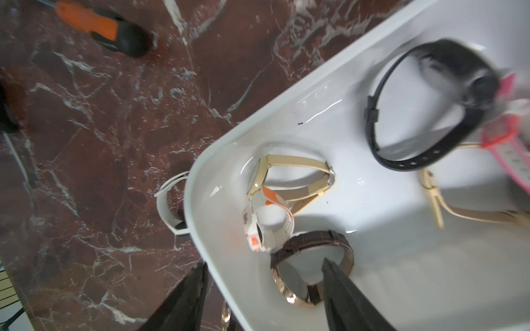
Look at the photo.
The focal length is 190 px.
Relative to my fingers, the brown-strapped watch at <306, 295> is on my right.
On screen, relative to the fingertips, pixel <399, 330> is lower.
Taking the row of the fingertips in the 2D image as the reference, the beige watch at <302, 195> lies above it.
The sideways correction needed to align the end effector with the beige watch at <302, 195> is 3.3 centimetres to the right.
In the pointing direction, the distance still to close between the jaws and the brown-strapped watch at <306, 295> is 3.5 centimetres.
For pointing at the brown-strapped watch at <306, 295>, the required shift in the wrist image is down.
